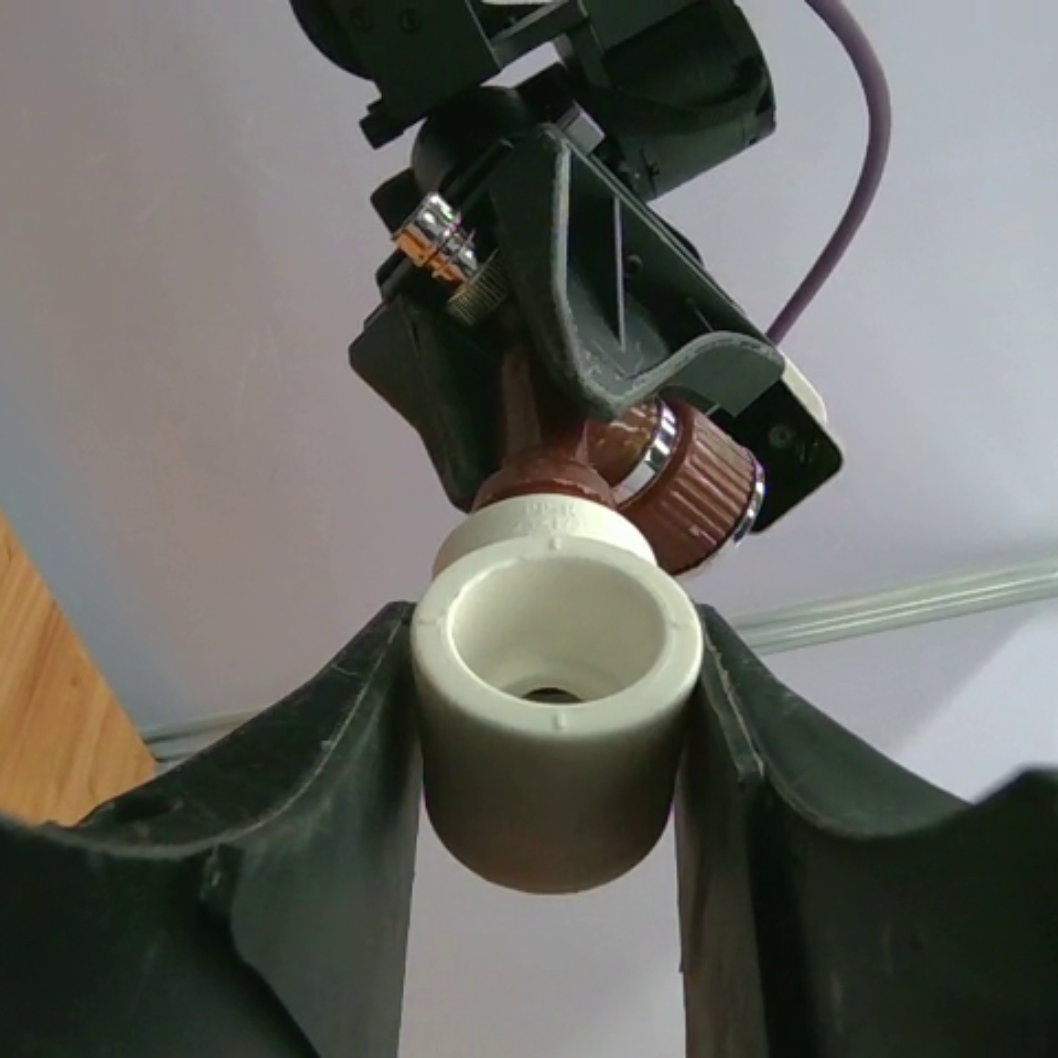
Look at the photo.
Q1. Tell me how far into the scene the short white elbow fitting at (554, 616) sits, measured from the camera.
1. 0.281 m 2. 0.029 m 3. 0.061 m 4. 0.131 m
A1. 4

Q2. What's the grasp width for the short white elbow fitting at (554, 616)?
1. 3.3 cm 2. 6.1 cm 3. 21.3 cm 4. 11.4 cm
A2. 1

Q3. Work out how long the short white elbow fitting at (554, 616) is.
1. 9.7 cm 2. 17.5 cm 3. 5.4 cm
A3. 3

